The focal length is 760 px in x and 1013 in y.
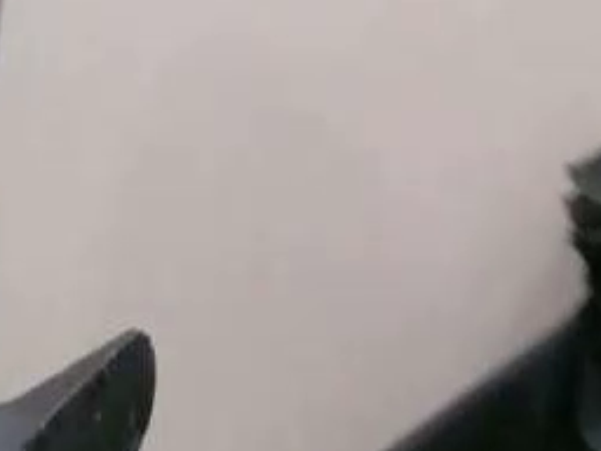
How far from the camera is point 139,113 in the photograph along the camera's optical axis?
2.047 feet

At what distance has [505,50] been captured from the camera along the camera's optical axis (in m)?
0.450

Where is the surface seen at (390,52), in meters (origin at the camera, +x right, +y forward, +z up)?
(0.059, 0.497, 0.082)

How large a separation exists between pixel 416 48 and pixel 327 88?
67mm

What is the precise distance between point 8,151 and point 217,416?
0.993 feet

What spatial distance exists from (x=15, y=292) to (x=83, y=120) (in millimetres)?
128

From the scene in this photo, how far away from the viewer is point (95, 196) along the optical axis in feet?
2.103

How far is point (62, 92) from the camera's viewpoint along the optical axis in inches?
26.80

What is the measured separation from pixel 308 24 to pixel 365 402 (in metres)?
0.200

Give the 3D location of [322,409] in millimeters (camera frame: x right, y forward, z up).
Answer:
(15, 489, -90)

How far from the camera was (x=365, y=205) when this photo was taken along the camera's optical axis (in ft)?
1.615

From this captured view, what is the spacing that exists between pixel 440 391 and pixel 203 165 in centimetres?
22.9

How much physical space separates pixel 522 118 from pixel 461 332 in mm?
100

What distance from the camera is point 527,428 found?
383 mm

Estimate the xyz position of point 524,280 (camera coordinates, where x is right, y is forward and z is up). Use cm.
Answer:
(12.8, 42.3, -2.3)

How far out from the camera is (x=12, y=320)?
2.238ft

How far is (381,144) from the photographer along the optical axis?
0.492 meters

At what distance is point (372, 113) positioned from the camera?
499mm
